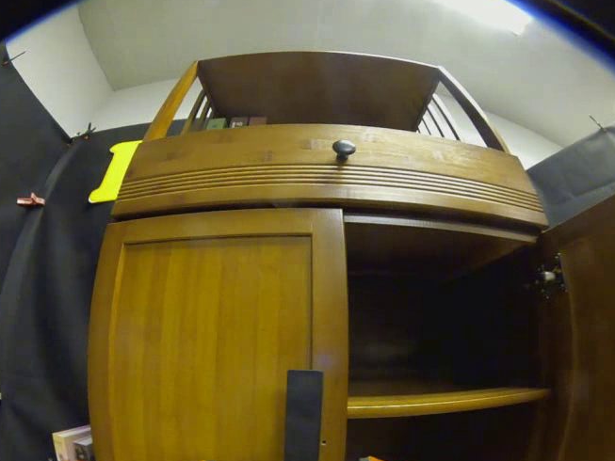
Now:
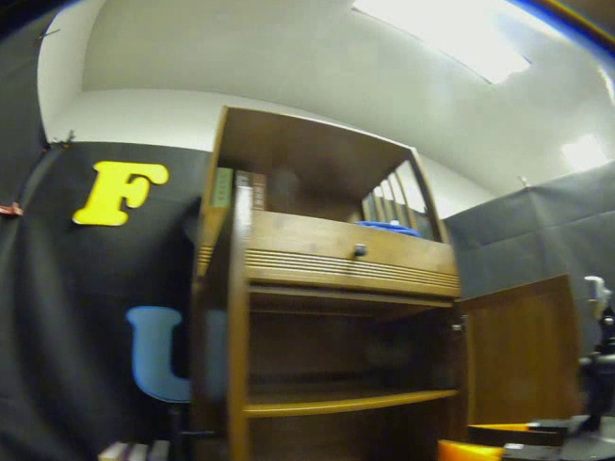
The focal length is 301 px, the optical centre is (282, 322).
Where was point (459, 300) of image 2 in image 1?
[546, 230]
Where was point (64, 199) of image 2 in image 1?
[82, 183]
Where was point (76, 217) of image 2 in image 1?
[91, 197]
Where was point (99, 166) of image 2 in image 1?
[114, 149]
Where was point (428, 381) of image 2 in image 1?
[507, 373]
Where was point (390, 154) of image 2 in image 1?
[416, 78]
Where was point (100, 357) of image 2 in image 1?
hidden
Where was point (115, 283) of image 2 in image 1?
hidden
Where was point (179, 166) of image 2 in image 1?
hidden
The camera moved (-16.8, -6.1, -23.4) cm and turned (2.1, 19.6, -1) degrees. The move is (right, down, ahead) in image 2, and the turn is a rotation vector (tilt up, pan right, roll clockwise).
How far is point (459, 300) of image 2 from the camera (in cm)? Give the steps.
Same point in image 1: (546, 230)
Lens distortion: too large to triangulate
Estimated depth ~ 58.8 cm
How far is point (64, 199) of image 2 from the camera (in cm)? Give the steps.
Same point in image 1: (82, 183)
Lens distortion: too large to triangulate
Estimated depth ~ 75.8 cm
